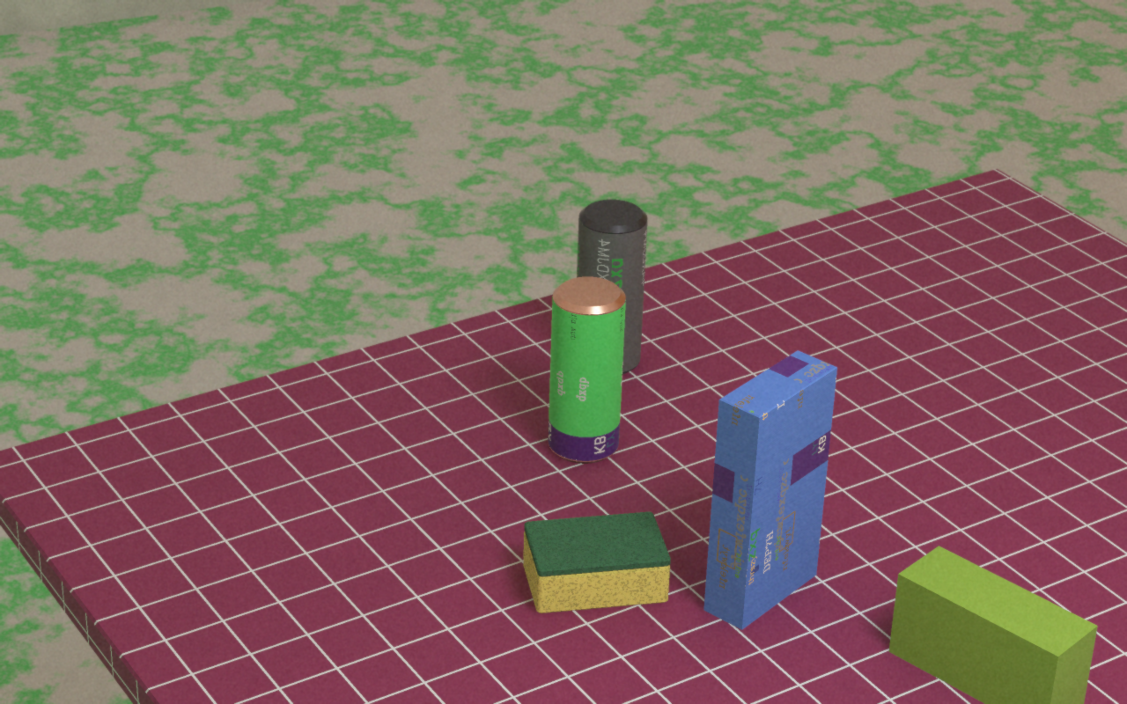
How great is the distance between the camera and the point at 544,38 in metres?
4.08

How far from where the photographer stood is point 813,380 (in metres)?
1.56

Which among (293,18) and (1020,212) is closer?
(1020,212)

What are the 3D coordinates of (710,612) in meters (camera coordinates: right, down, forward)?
(0.099, 0.177, 1.619)

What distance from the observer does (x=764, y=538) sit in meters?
1.58

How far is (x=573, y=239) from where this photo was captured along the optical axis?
344.4 cm

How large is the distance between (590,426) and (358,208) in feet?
5.92

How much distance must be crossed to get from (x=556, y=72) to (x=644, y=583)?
2.42 meters

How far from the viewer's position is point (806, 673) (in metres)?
1.57

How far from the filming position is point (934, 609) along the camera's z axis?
1.55 meters

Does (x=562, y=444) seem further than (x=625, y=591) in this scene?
Yes

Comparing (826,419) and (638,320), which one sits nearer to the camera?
(826,419)

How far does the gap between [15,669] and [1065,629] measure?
1.39 m

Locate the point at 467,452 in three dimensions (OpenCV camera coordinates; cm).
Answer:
(-7.2, 7.5, 178.5)

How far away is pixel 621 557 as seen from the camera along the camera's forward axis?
63.39 inches

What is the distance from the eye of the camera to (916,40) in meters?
4.12

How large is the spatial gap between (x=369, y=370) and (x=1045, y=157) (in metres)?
2.08
